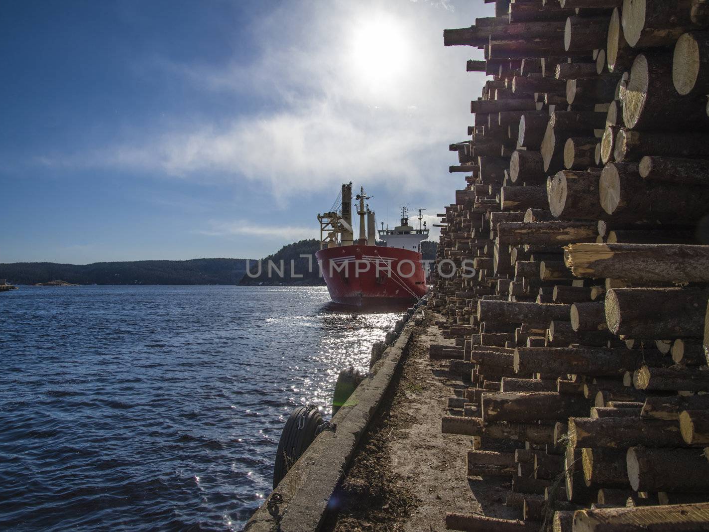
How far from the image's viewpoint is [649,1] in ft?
7.50

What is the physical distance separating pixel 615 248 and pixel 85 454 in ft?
32.9

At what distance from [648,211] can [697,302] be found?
633 mm

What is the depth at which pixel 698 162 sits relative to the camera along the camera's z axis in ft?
8.07

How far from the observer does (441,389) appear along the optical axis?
733 centimetres

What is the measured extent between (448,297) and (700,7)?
15.7 meters

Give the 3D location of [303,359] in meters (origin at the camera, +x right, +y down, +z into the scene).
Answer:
(-2.06, 3.82, 18.61)

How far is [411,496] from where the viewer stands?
3.95 meters

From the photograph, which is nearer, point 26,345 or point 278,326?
point 26,345

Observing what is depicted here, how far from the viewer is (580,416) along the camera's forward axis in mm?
3465

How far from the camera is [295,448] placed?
585 cm

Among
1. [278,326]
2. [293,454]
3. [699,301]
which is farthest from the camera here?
[278,326]

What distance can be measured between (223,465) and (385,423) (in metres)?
3.91

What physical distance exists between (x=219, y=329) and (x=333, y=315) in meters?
11.3

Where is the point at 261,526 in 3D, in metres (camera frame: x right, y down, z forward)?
(-0.68, 1.91, 3.34)

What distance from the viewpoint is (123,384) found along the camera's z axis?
15.0m

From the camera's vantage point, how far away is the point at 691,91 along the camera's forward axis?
228 cm

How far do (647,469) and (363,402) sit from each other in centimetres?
412

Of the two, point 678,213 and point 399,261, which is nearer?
point 678,213

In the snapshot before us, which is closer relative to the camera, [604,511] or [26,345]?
[604,511]

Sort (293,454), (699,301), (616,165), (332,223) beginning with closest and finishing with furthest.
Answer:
(699,301) → (616,165) → (293,454) → (332,223)

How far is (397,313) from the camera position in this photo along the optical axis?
128 feet

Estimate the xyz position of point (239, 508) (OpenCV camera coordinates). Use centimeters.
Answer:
(-167, 351, 661)
